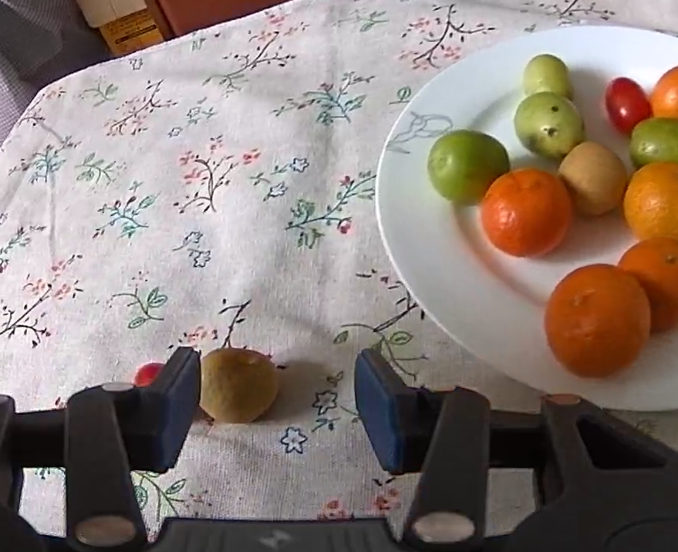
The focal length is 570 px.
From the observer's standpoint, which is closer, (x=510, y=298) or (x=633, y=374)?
(x=633, y=374)

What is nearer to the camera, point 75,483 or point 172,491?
point 75,483

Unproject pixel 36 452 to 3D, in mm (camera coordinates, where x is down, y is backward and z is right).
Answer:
(30, -82, -49)

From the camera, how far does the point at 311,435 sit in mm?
189

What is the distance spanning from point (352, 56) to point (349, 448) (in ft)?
0.759

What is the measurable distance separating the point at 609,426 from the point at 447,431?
2.6 centimetres

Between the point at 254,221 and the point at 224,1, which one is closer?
the point at 254,221

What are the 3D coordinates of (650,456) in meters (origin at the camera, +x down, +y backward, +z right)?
(0.027, -0.072, 0.046)

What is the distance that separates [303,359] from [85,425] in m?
0.133

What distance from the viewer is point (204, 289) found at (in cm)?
24.5

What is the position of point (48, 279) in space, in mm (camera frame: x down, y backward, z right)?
(4, -275, -152)

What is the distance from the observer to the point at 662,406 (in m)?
0.151

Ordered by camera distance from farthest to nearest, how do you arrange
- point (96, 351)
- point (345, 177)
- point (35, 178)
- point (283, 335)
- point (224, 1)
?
1. point (224, 1)
2. point (35, 178)
3. point (345, 177)
4. point (96, 351)
5. point (283, 335)

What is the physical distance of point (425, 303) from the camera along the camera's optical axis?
19.3 centimetres

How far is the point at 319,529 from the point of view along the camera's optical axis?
0.196 ft

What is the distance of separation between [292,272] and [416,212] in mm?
56

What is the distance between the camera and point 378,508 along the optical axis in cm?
16.9

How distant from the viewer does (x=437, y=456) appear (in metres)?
0.078

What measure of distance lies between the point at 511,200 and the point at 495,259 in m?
0.025

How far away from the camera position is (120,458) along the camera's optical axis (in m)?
0.072

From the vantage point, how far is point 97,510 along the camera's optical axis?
0.198ft

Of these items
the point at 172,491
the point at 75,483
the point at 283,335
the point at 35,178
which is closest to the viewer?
the point at 75,483

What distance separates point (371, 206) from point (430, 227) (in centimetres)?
4.0
